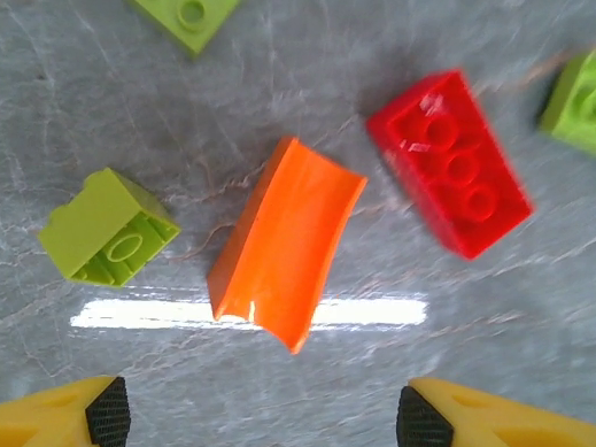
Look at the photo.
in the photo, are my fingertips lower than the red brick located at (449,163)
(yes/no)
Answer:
Yes.
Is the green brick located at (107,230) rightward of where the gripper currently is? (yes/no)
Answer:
No
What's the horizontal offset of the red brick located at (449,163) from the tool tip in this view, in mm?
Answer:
Just about 67 mm to the right.
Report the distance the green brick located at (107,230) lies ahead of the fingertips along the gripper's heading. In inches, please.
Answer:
About 2.0 in along the axis.
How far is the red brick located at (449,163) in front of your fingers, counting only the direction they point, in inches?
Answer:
Looks like 3.5 in.
